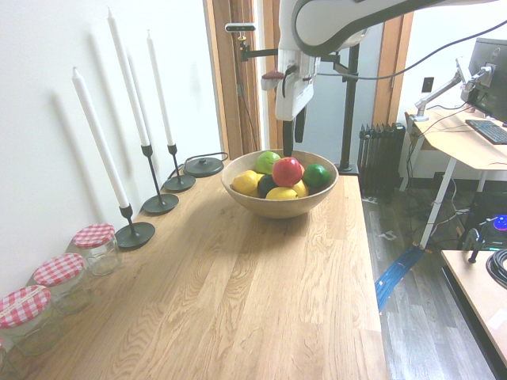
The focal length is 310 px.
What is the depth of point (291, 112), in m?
0.611
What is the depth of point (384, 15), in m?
0.439
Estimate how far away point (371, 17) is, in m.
0.446
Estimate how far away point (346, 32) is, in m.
0.471
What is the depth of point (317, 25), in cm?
47.6
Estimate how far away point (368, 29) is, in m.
0.561
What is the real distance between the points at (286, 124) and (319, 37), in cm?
21.0
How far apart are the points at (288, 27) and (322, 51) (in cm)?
13.0
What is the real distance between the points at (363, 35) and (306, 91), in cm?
16.7
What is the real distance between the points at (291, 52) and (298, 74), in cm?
4.4
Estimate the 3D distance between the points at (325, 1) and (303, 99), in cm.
23.1
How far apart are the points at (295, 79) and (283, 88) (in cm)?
3.6
